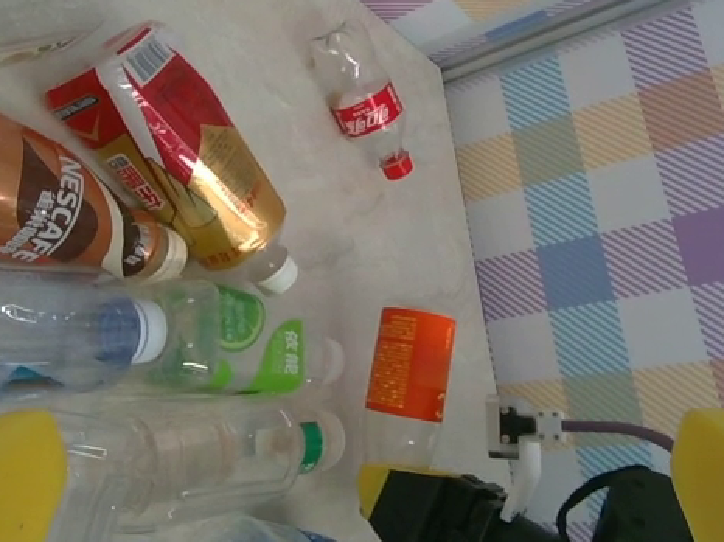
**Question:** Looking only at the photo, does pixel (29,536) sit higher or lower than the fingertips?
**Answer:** Lower.

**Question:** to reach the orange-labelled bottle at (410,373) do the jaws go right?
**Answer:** Yes.

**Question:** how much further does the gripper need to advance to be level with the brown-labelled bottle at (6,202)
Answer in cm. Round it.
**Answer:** 15 cm.

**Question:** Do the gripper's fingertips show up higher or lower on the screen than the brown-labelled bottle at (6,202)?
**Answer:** Lower.

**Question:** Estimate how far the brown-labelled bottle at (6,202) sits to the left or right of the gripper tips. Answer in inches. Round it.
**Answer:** 5 in to the left.

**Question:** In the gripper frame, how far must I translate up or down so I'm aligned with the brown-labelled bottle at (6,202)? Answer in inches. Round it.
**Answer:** 1 in down.

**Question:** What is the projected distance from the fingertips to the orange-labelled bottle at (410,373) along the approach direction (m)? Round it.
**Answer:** 0.26 m.

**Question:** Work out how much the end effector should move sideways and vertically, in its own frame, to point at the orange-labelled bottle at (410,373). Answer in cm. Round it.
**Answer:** 3 cm to the right; 21 cm down.

